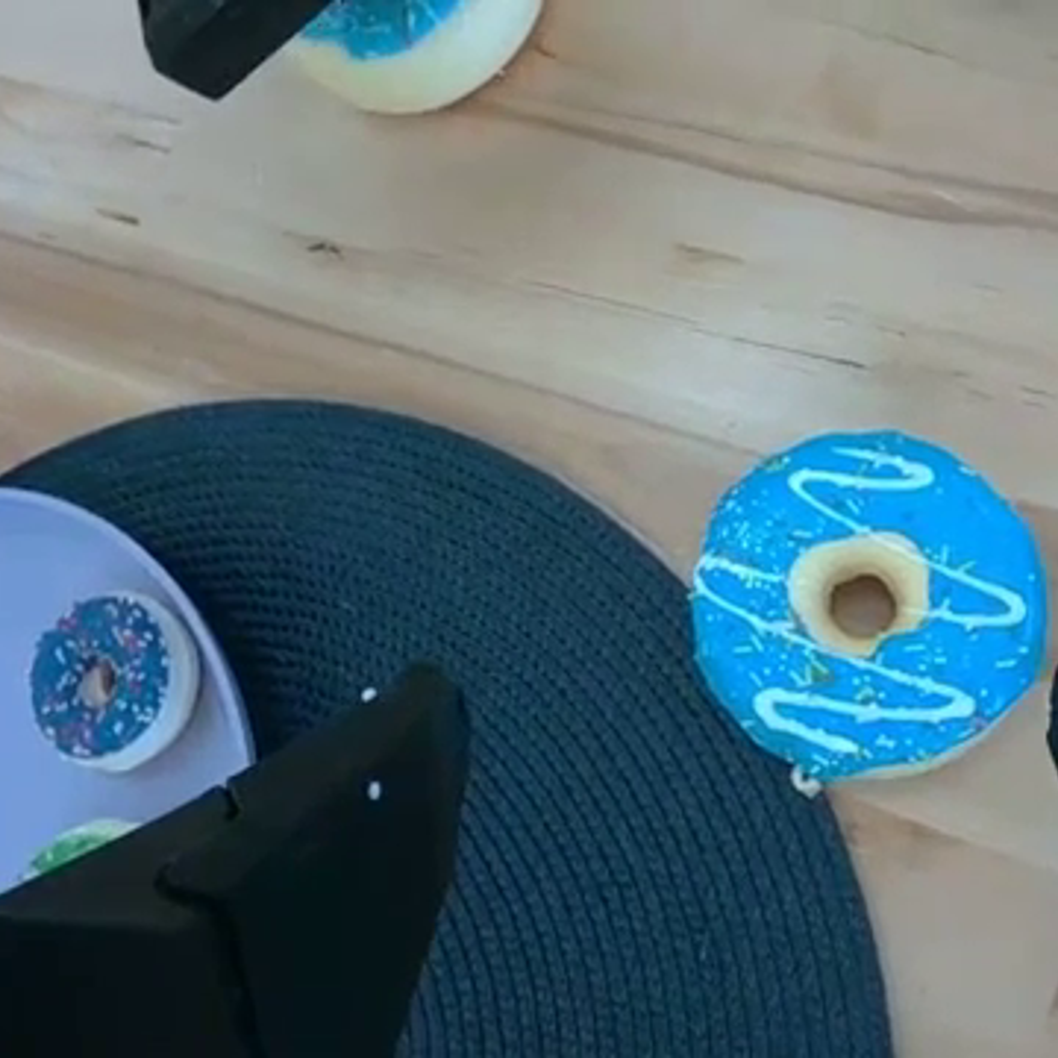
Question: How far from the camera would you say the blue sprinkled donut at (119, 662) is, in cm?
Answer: 26.1 cm

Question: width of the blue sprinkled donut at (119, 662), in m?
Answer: 0.049 m

